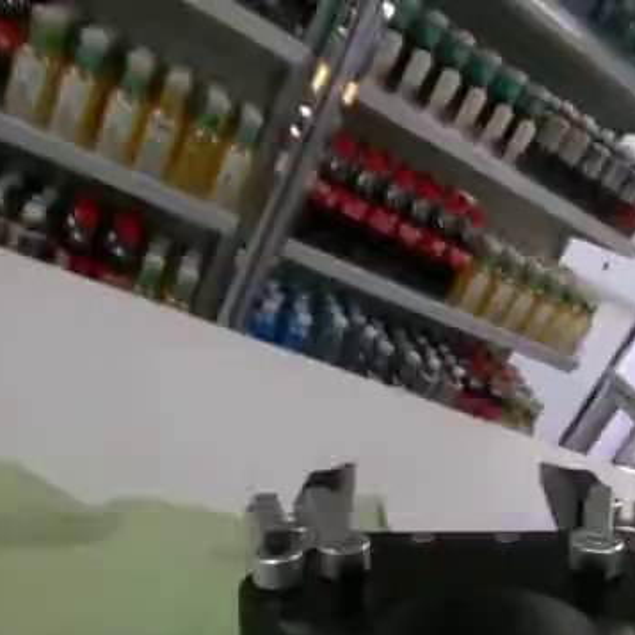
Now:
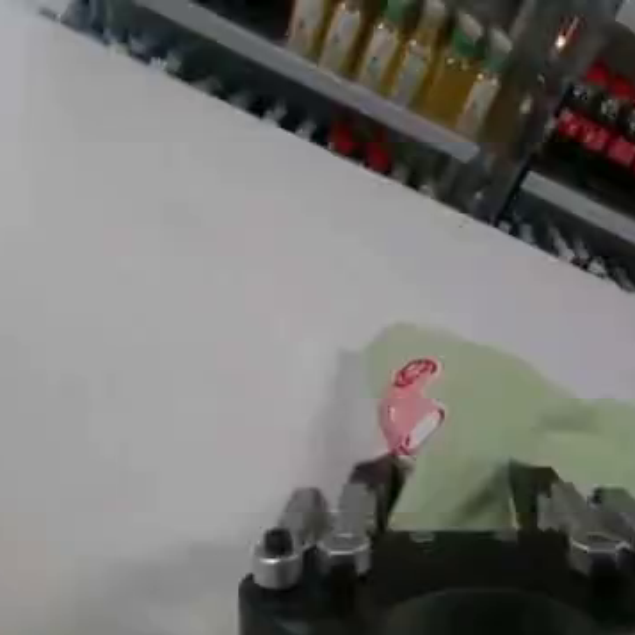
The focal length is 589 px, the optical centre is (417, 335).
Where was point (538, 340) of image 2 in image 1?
[152, 429]
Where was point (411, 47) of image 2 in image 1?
[155, 118]
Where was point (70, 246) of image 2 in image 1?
out of view
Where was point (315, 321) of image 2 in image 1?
out of view
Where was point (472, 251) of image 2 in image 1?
[111, 334]
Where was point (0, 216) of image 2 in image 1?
out of view
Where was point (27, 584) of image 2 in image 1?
out of view
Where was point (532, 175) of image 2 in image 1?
[295, 245]
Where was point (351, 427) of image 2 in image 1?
out of view
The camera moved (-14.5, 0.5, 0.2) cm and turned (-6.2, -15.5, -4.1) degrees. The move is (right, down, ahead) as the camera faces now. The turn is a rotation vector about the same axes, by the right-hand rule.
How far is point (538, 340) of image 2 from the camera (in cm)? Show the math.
In image 1: (152, 429)
Lens distortion: small
Corrected for the turn = (152, 429) rotated by (6.2, 15.5, 4.1) degrees = (325, 347)
Disparity in x = 325 - 538 = -213 px
Pixels from centre = 325 - 417 = -92 px
Depth = (focal length × move right - pixels from centre × move ahead) / disparity = (589 × (-14.5) - (-92) × 0.2) / (-213) = (-8540.5 - (-18.4)) / (-213) = -8522.1 / (-213) = 40.0 cm
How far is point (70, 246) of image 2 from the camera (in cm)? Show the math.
In image 1: out of view, so can't triangulate
Depth ≈ 25.2 cm
